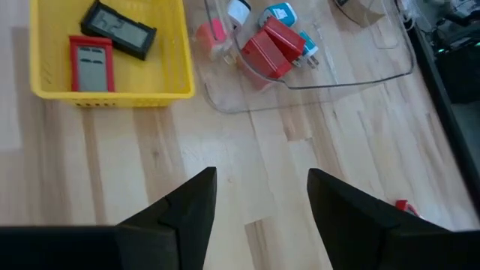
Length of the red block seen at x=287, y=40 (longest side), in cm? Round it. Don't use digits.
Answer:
Six centimetres
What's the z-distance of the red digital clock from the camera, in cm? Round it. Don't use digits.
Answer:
Twenty-three centimetres
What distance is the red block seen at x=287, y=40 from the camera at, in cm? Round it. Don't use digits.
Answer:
Twenty-nine centimetres
